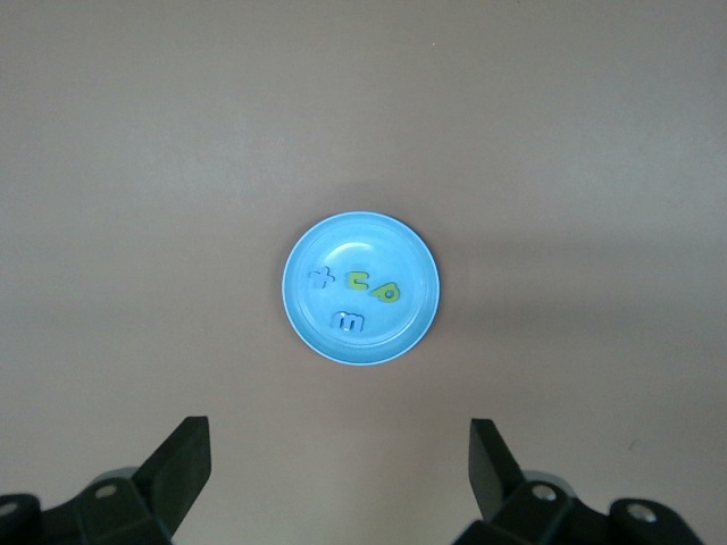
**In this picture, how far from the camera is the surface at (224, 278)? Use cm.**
58.8cm

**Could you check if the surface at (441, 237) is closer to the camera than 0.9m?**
yes

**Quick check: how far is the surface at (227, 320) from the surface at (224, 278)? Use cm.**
5.8cm

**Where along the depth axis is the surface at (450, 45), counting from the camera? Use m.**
0.531m

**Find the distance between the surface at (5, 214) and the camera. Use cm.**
57.9cm

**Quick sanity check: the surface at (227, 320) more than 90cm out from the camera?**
no

